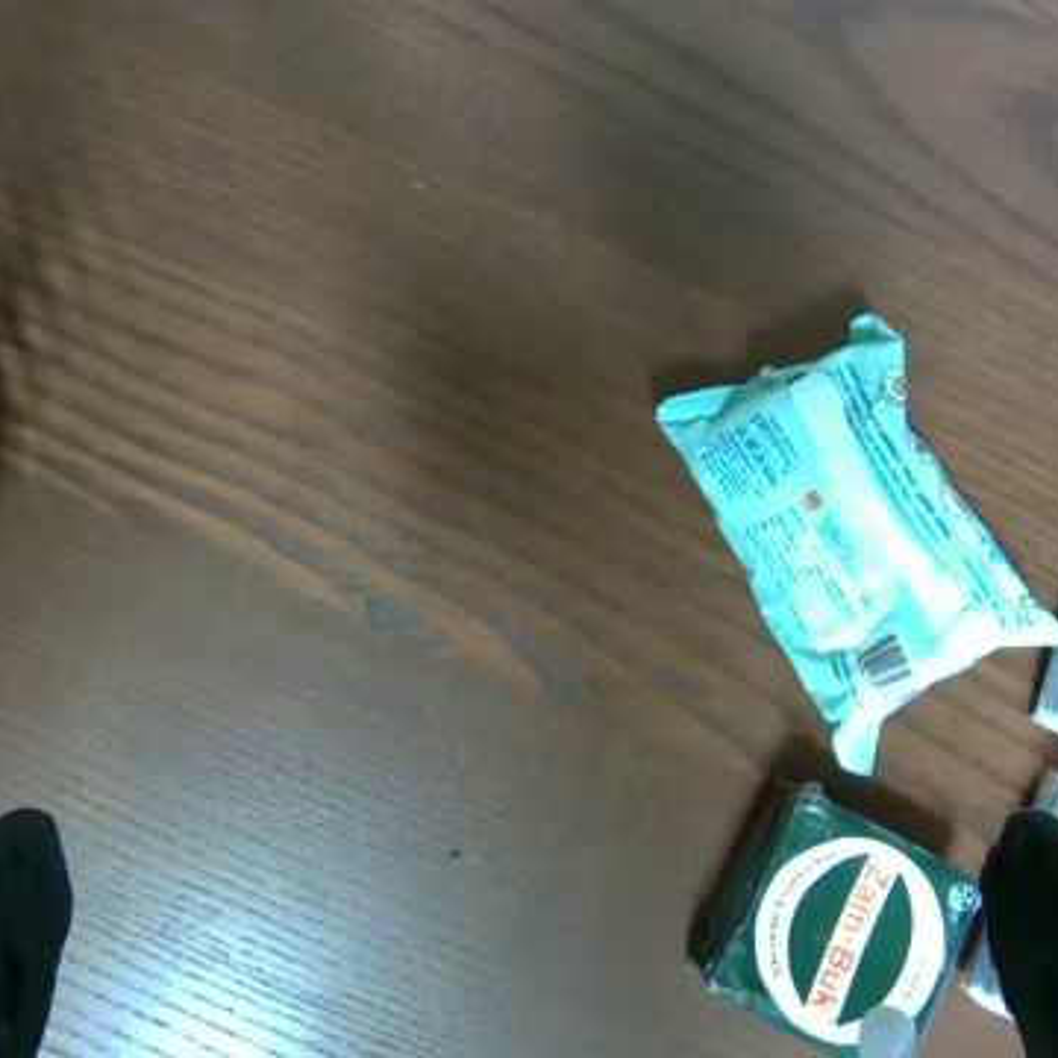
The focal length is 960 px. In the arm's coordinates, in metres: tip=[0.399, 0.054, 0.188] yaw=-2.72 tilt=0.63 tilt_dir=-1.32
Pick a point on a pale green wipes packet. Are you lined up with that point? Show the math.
Pale green wipes packet: at (894, 598)
Going straight down, the gripper lands at: (436, 747)
Offset right in the image ≈ 0.128 m
Offset up in the image ≈ 0.044 m
Image right, in the arm's axes = (cos(yaw), sin(yaw)) = (cos(-2.72), sin(-2.72)) = (-0.912, -0.409)
Image up, in the arm's axes = (-sin(yaw), cos(yaw)) = (0.409, -0.912)
Move = offset right * image right + offset up * image up = 0.128 * (-0.912, -0.409) + 0.044 * (0.409, -0.912) = (-0.099, -0.092) m
Target = tip + move = (0.399, 0.054) + (-0.099, -0.092) = (0.300, -0.038) m
Distance to move = sqrt((-0.099)^2 + (-0.092)^2) = 0.135 m
Lined up (within 0.02 m)? 0.135 >= 0.02, so no
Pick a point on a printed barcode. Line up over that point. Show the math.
Printed barcode: at (880, 659)
Going straight down, the gripper lands at: (436, 747)
Offset right in the image ≈ 0.125 m
Offset up in the image ≈ 0.027 m
Image right, in the arm's axes = (cos(yaw), sin(yaw)) = (cos(-2.72), sin(-2.72)) = (-0.912, -0.409)
Image up, in the arm's axes = (-sin(yaw), cos(yaw)) = (0.409, -0.912)
Move = offset right * image right + offset up * image up = 0.125 * (-0.912, -0.409) + 0.027 * (0.409, -0.912) = (-0.103, -0.076) m
Target = tip + move = (0.399, 0.054) + (-0.103, -0.076) = (0.296, -0.022) m
Distance to move = sqrt((-0.103)^2 + (-0.076)^2) = 0.128 m
Lined up to begin with (within 0.02 m)? 0.128 >= 0.02, so no
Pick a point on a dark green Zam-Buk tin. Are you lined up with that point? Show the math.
Dark green Zam-Buk tin: at (841, 912)
Going straight down, the gripper lands at: (436, 747)
Offset right in the image ≈ 0.114 m
Offset up in the image ≈ -0.044 m
Image right, in the arm's axes = (cos(yaw), sin(yaw)) = (cos(-2.72), sin(-2.72)) = (-0.912, -0.409)
Image up, in the arm's axes = (-sin(yaw), cos(yaw)) = (0.409, -0.912)
Move = offset right * image right + offset up * image up = 0.114 * (-0.912, -0.409) + (-0.044) * (0.409, -0.912) = (-0.122, -0.006) m
Target = tip + move = (0.399, 0.054) + (-0.122, -0.006) = (0.277, 0.048) m
Distance to move = sqrt((-0.122)^2 + (-0.006)^2) = 0.122 m
Lined up (within 0.02 m)? 0.122 >= 0.02, so no
